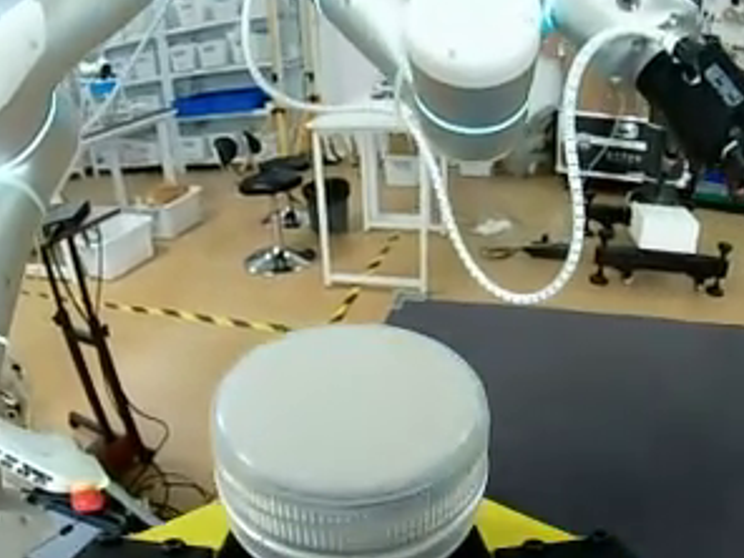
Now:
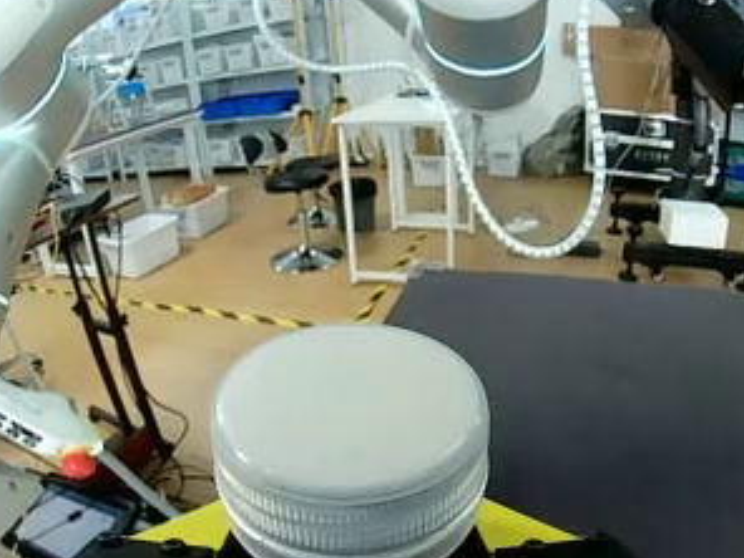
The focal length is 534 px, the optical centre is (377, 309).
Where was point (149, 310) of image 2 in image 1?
[126, 313]
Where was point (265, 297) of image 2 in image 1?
[240, 300]
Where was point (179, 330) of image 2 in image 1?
[157, 335]
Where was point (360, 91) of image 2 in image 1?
[334, 92]
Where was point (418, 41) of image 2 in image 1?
[407, 91]
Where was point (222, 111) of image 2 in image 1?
[195, 109]
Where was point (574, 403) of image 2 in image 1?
[548, 439]
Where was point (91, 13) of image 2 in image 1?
[81, 51]
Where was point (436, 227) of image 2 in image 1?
[408, 228]
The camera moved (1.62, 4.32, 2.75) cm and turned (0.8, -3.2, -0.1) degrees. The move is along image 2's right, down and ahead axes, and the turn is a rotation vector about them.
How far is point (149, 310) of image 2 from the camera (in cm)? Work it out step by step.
Same point in image 1: (126, 313)
Lens distortion: too large to triangulate
Estimated depth ~ 223.4 cm
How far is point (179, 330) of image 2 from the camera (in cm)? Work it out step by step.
Same point in image 1: (157, 335)
Lens distortion: too large to triangulate
Estimated depth ~ 206.1 cm
